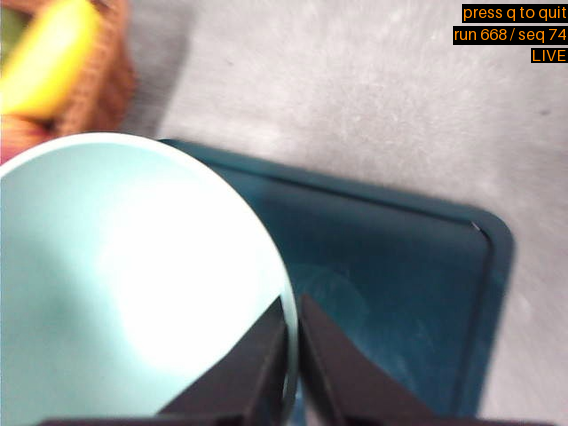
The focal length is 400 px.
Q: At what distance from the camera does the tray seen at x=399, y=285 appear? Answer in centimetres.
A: 24.7 cm.
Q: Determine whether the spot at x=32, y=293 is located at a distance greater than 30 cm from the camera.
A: No.
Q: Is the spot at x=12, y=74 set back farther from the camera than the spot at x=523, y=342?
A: Yes.
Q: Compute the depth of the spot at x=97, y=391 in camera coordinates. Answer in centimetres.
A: 15.4 cm.
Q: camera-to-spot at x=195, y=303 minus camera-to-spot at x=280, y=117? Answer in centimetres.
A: -13.8 cm.
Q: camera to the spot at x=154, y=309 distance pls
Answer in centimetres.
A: 16.3 cm.
